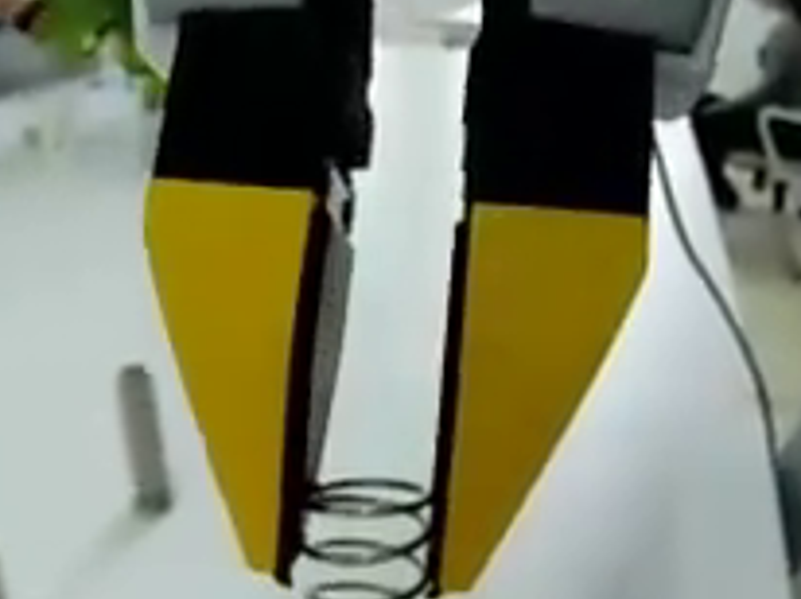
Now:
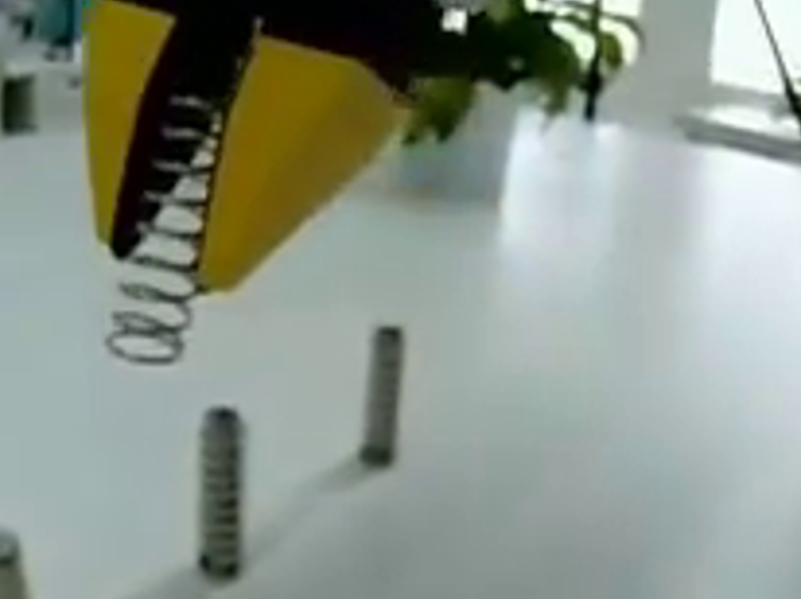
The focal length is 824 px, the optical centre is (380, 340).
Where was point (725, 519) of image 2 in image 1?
[539, 495]
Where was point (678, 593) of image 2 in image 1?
out of view
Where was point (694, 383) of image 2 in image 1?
hidden
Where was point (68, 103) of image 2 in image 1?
out of view
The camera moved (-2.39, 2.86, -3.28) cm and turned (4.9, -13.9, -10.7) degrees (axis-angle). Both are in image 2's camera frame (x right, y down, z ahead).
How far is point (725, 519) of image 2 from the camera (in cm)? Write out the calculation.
In image 1: (539, 495)
Lens distortion: too large to triangulate
Depth by eye ≈ 31.6 cm
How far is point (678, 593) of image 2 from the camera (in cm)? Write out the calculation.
In image 1: out of view, so can't triangulate
Depth by eye ≈ 26.9 cm
